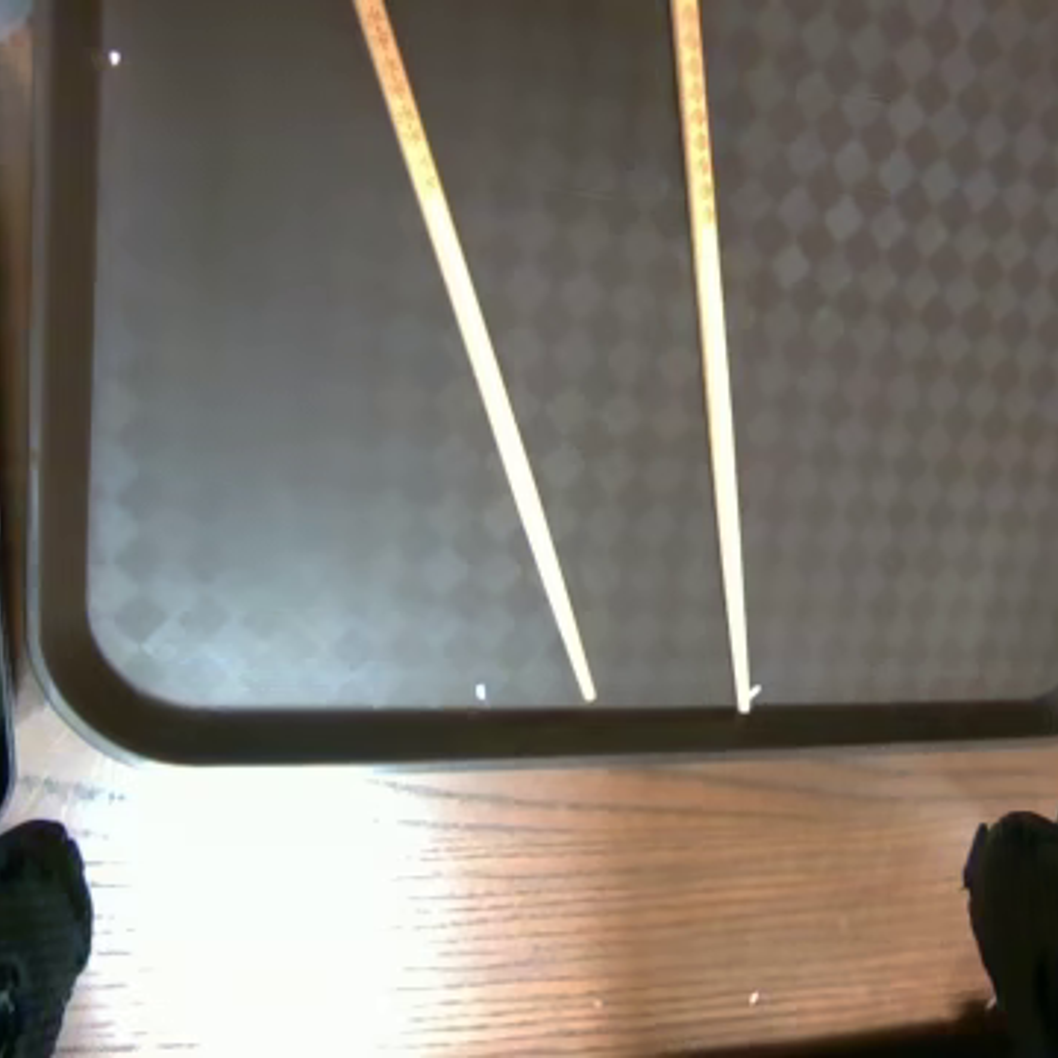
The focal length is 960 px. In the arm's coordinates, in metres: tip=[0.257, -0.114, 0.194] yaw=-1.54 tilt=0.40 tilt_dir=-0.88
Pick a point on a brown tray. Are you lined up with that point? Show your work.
Brown tray: pixel (994, 160)
Spot straight below the gripper: (301, 504)
Error right in the image ≈ 0.239 m
Error up in the image ≈ 0.111 m
Image right, in the arm's axes = (cos(yaw), sin(yaw)) = (cos(-1.54), sin(-1.54)) = (0.031, -1.000)
Image up, in the arm's axes = (-sin(yaw), cos(yaw)) = (1.000, 0.031)
Move = error right · image right + error up · image up = 0.239 · (0.031, -1.000) + 0.111 · (1.000, 0.031) = (0.118, -0.236) m
Goal = tip + move = (0.257, -0.114) + (0.118, -0.236) = (0.375, -0.350) m
Length of the move = √(0.118² + (-0.236)²) = 0.264 m
Lined up (within 0.02 m)? 0.264 ≥ 0.02, so no
